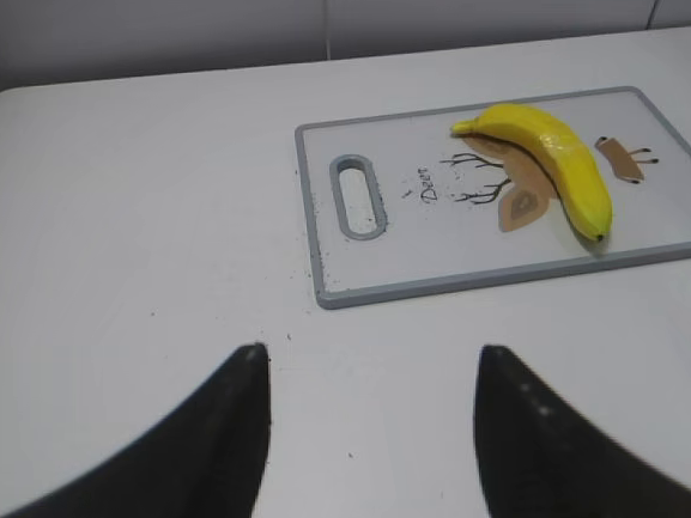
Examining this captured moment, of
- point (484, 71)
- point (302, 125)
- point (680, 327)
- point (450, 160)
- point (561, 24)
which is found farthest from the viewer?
point (561, 24)

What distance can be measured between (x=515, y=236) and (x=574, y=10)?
0.376 meters

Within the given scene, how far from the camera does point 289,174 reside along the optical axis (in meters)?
0.552

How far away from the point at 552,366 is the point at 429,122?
28.7 cm

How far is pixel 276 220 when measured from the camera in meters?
0.511

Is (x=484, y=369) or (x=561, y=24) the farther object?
(x=561, y=24)

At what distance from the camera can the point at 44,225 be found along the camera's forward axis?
0.529 meters

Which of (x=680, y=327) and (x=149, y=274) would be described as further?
(x=149, y=274)

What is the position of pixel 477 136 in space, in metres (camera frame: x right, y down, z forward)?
(0.127, -0.118, 0.560)

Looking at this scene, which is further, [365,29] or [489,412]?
[365,29]

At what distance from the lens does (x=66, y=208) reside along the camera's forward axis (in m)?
0.542

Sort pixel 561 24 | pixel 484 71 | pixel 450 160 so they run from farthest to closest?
pixel 561 24 > pixel 484 71 > pixel 450 160

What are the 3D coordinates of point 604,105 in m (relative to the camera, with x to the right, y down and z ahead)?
(0.260, -0.154, 0.581)

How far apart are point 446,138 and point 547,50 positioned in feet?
0.674

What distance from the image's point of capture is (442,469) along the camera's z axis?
0.357 m

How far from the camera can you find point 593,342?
0.406 meters

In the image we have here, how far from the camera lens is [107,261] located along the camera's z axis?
494mm

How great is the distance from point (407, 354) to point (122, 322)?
0.705 ft

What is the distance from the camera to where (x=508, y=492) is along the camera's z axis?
9.9 centimetres

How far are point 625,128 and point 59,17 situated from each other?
606mm

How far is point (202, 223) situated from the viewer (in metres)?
0.516

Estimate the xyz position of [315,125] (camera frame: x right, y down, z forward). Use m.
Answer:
(-0.030, -0.136, 0.592)

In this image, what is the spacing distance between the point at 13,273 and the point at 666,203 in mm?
540
